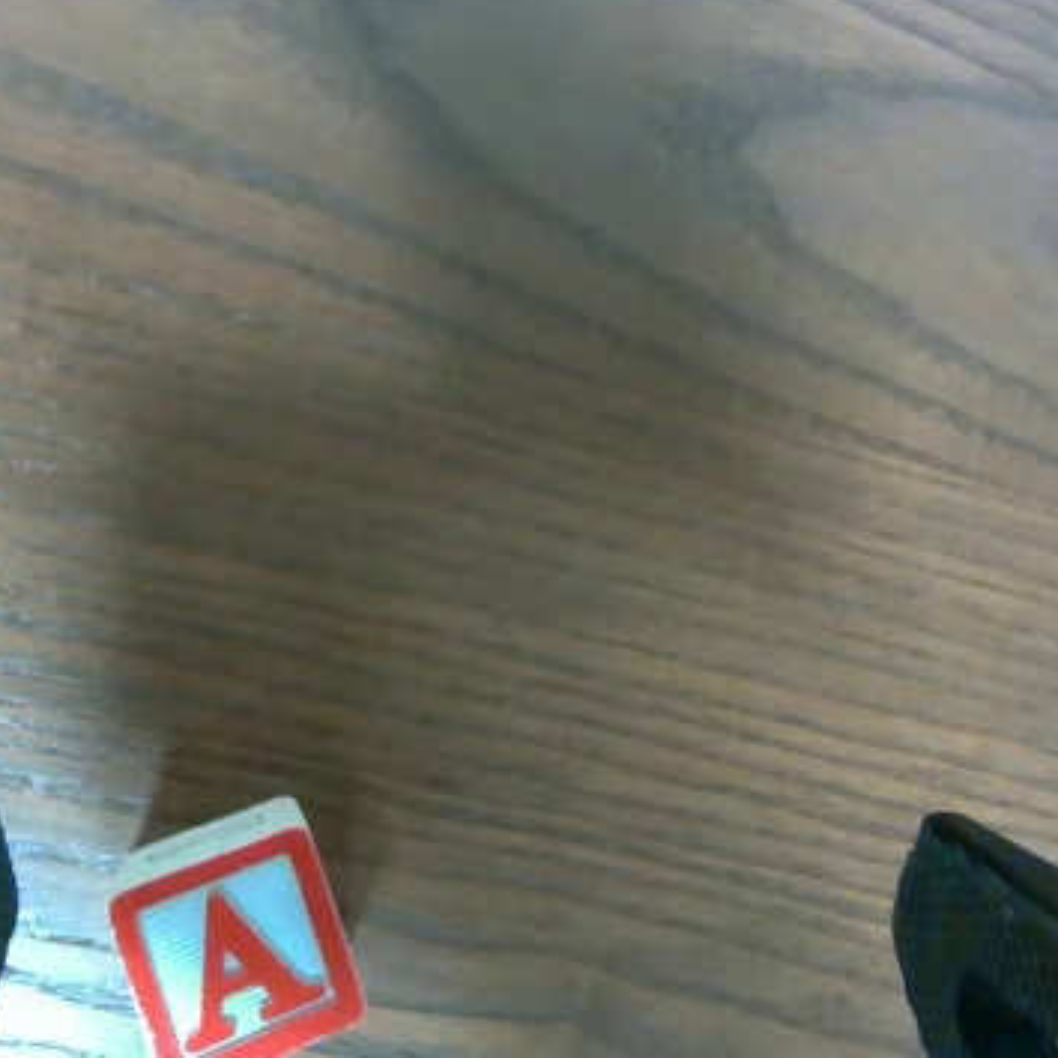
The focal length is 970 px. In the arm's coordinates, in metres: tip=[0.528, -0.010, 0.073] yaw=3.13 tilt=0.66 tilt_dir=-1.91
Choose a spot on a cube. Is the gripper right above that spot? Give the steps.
Cube: at (237, 945)
Where the gripper would land: (329, 783)
Gap right in the image ~ -0.017 m
Gap up in the image ~ -0.019 m
Image right, in the arm's axes = (cos(yaw), sin(yaw)) = (cos(3.13), sin(3.13)) = (-1.000, 0.012)
Image up, in the arm's axes = (-sin(yaw), cos(yaw)) = (-0.012, -1.000)
Move = gap right * image right + gap up * image up = -0.017 * (-1.000, 0.012) + (-0.019) * (-0.012, -1.000) = (0.017, 0.019) m
Goal = tip + move = (0.528, -0.010) + (0.017, 0.019) = (0.545, 0.009) m
Distance to move = sqrt(0.017**2 + 0.019**2) = 0.025 m
Lined up (within 0.02 m)? 0.025 >= 0.02, so no
